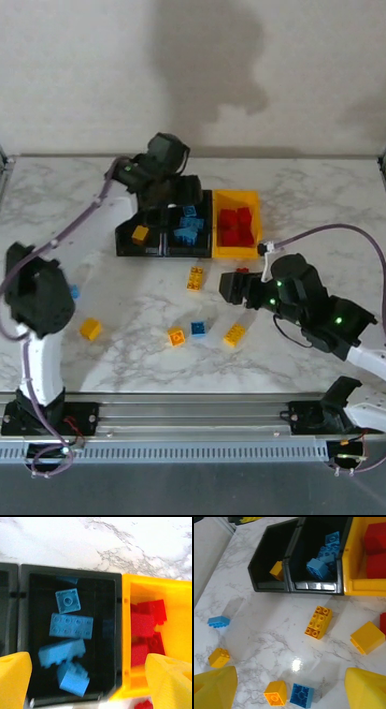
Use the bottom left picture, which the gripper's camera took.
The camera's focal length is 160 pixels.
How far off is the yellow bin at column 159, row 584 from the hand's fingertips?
16.6cm
